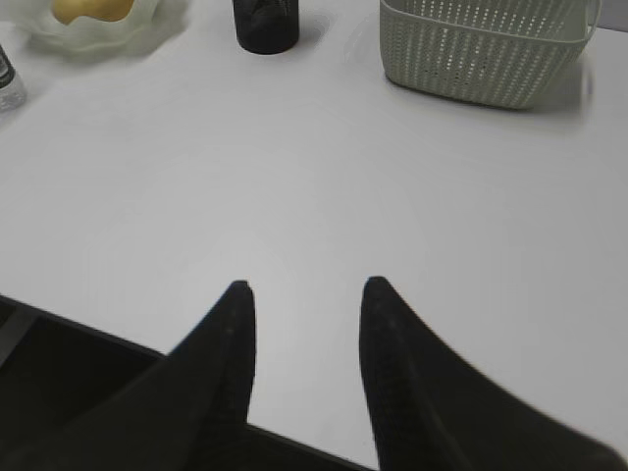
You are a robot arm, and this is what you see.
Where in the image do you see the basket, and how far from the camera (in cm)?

(481, 48), 45 cm

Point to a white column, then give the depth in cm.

I don't see the white column anywhere in the frame.

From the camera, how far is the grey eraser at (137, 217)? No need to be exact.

I'd need a view that shows the grey eraser, and this one doesn't.

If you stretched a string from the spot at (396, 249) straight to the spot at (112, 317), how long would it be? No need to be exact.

23 cm

